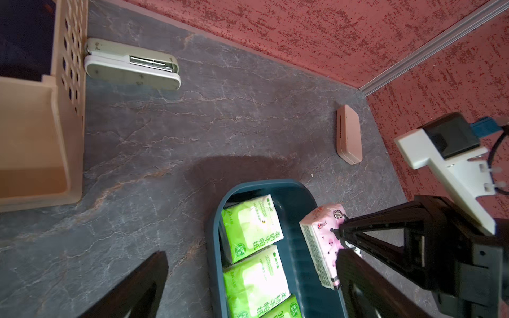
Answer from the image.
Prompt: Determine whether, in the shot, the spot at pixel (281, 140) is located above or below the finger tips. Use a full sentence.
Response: In the shot, the spot at pixel (281, 140) is above the finger tips.

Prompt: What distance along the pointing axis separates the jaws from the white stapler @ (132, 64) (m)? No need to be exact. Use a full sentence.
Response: Depth-wise, along the approach, the white stapler @ (132, 64) lies in front of the fingers by 0.19 m.

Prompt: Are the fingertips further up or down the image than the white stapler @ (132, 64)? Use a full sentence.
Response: The fingertips are further down in the image.

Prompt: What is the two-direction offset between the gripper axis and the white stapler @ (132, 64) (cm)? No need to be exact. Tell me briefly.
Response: Shift 15 cm to the left and 8 cm up.

